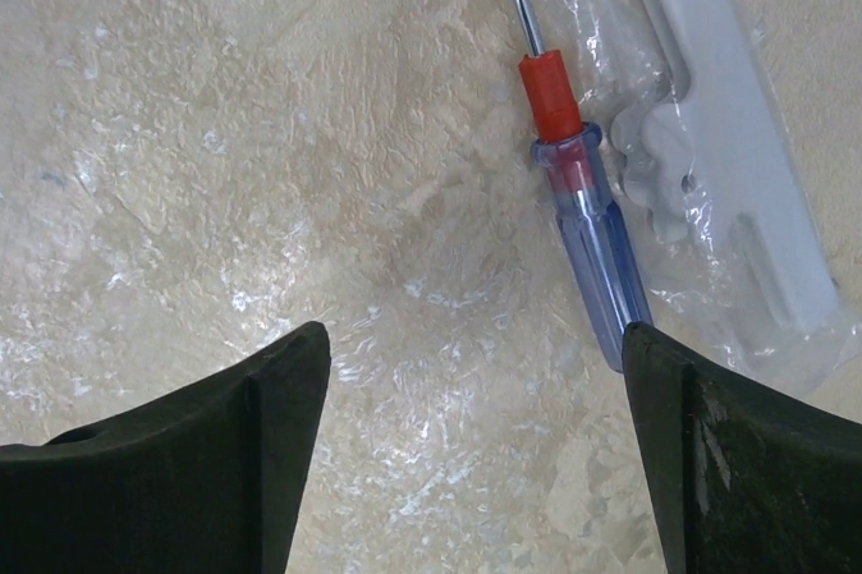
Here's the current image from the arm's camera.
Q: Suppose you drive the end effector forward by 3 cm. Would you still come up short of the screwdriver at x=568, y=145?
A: yes
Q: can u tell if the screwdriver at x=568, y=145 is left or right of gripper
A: right
